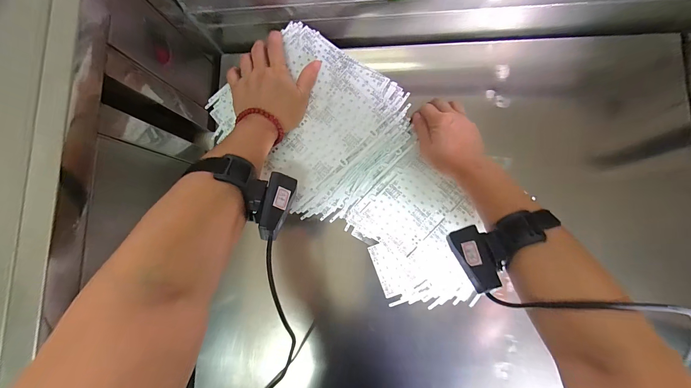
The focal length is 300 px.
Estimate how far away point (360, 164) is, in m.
0.373
